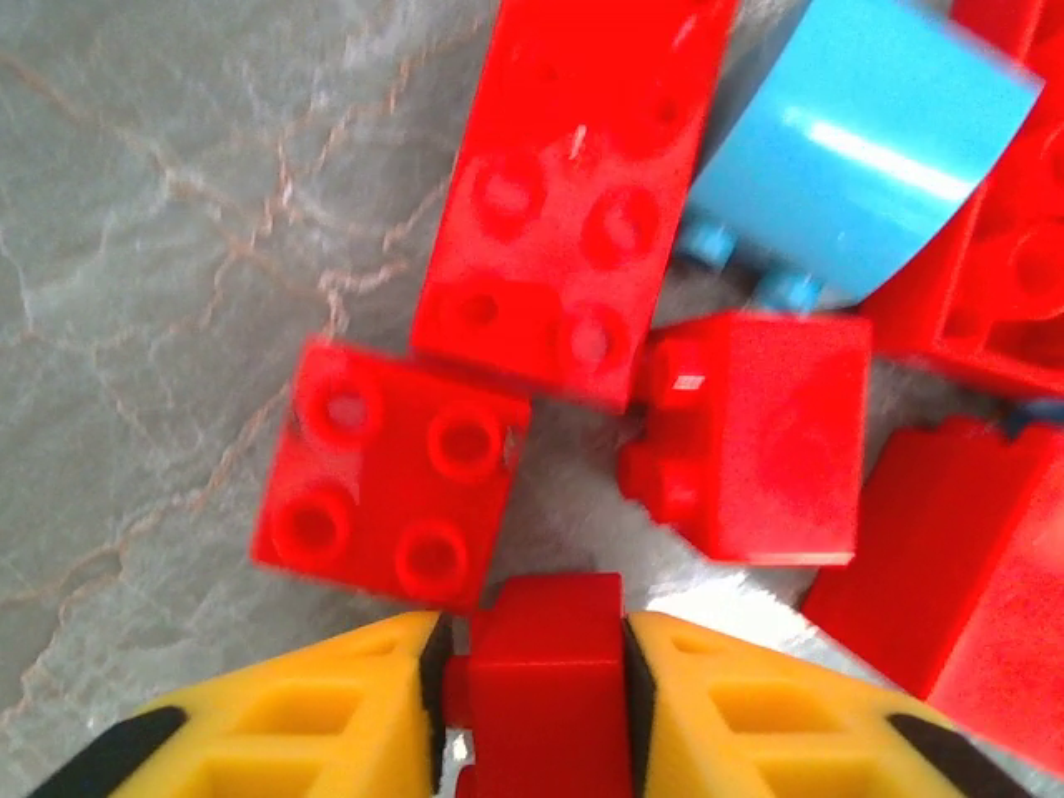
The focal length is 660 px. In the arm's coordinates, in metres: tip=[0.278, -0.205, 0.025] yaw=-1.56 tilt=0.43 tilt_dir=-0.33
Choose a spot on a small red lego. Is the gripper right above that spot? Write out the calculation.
Small red lego: at (541, 659)
Going straight down, the gripper lands at: (532, 642)
Gap right in the image ≈ -0.001 m
Gap up in the image ≈ 0.005 m, after correcting for the viewing angle (in raw pixels, the point is below the landing spot)
Image right, in the arm's axes = (cos(yaw), sin(yaw)) = (cos(-1.56), sin(-1.56)) = (0.011, -1.000)
Image up, in the arm's axes = (-sin(yaw), cos(yaw)) = (1.000, 0.011)
Move = gap right · image right + gap up · image up = -0.001 · (0.011, -1.000) + 0.005 · (1.000, 0.011) = (0.005, 0.001) m
New position = tip + move = (0.278, -0.205) + (0.005, 0.001) = (0.283, -0.204) m
Length of the move = √(0.005² + 0.001²) = 0.005 m
Lined up (within 0.02 m)? 0.005 < 0.02, so yes
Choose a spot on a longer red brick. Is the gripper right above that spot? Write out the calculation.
Longer red brick: at (566, 183)
Going straight down, the gripper lands at: (532, 642)
Gap right in the image ≈ 0.006 m
Gap up in the image ≈ 0.064 m
Image right, in the arm's axes = (cos(yaw), sin(yaw)) = (cos(-1.56), sin(-1.56)) = (0.011, -1.000)
Image up, in the arm's axes = (-sin(yaw), cos(yaw)) = (1.000, 0.011)
Move = gap right · image right + gap up · image up = 0.006 · (0.011, -1.000) + 0.064 · (1.000, 0.011) = (0.064, -0.005) m
New position = tip + move = (0.278, -0.205) + (0.064, -0.005) = (0.342, -0.210) m
Length of the move = √(0.064² + (-0.005)²) = 0.064 m
Lined up (within 0.02 m)? 0.064 ≥ 0.02, so no
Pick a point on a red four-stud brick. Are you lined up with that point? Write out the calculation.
Red four-stud brick: at (393, 474)
Going straight down, the gripper lands at: (532, 642)
Gap right in the image ≈ -0.019 m
Gap up in the image ≈ 0.025 m
Image right, in the arm's axes = (cos(yaw), sin(yaw)) = (cos(-1.56), sin(-1.56)) = (0.011, -1.000)
Image up, in the arm's axes = (-sin(yaw), cos(yaw)) = (1.000, 0.011)
Move = gap right · image right + gap up · image up = -0.019 · (0.011, -1.000) + 0.025 · (1.000, 0.011) = (0.025, 0.019) m
New position = tip + move = (0.278, -0.205) + (0.025, 0.019) = (0.303, -0.186) m
Length of the move = √(0.025² + 0.019²) = 0.031 m
Lined up (within 0.02 m)? 0.031 ≥ 0.02, so no
